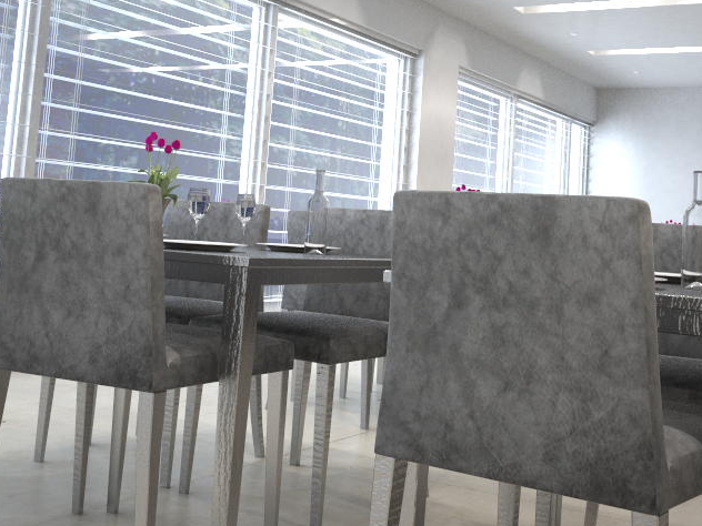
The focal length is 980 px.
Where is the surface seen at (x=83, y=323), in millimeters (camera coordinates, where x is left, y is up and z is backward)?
(504, -111, -1911)

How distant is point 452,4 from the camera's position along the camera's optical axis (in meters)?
7.48

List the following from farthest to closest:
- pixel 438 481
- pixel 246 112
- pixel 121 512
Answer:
pixel 246 112
pixel 438 481
pixel 121 512

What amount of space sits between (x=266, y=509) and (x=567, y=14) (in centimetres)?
615

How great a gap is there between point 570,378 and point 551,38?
7.66 metres

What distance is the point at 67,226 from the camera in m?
1.91

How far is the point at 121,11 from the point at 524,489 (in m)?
3.35

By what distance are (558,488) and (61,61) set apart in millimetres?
4025

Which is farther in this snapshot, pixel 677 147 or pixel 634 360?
pixel 677 147

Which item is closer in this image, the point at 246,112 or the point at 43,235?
the point at 43,235

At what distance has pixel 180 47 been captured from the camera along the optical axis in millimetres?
5408

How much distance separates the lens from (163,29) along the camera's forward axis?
17.3ft

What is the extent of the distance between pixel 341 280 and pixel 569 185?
905 cm

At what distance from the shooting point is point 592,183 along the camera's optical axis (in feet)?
36.5

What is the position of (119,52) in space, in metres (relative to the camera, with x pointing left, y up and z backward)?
(1.20, 1.08, -5.03)

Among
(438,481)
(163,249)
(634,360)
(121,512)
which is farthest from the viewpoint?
(438,481)

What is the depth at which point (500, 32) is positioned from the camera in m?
8.39

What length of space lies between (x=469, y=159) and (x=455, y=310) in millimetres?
7416

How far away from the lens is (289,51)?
6.27 metres

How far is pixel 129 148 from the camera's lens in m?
5.16

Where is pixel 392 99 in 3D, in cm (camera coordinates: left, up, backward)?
(-32, 125, -744)

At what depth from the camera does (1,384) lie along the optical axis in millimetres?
2036

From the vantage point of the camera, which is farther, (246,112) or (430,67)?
(430,67)
